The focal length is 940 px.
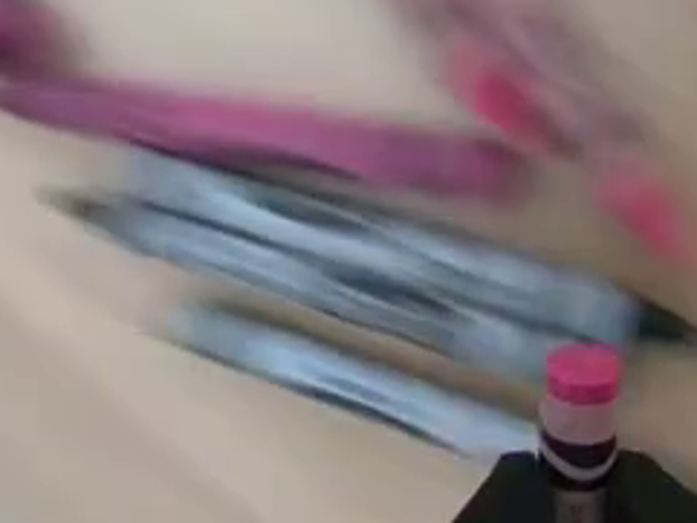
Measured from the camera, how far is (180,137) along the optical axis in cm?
14.6

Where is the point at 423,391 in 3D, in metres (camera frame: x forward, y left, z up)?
(0.134, -0.011, -0.019)

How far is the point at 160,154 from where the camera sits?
0.147 metres

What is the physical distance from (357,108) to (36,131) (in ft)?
0.188

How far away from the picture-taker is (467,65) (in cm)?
12.5

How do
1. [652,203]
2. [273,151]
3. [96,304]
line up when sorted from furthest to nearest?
[96,304]
[273,151]
[652,203]

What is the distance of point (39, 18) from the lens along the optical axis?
158 millimetres

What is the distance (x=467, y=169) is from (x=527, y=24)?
20 millimetres

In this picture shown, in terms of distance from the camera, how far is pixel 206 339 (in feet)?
0.497

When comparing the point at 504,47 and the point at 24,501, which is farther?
the point at 24,501

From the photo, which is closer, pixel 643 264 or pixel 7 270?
pixel 643 264

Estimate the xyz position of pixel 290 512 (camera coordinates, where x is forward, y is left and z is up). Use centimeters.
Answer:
(15.7, 0.9, -4.2)

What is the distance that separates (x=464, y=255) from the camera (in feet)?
0.419

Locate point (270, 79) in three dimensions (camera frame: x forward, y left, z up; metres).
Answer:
(0.144, 0.011, 0.026)

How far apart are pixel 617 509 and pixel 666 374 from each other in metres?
0.041

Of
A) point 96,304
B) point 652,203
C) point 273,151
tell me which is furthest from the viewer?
point 96,304

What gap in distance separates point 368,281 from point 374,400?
0.018 metres

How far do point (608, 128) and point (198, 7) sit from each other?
0.212 feet

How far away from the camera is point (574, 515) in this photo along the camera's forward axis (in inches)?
3.86

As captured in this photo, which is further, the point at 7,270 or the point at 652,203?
the point at 7,270

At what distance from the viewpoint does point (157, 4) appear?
150 millimetres

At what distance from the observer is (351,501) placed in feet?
0.497

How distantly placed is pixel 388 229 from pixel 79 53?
2.35 inches
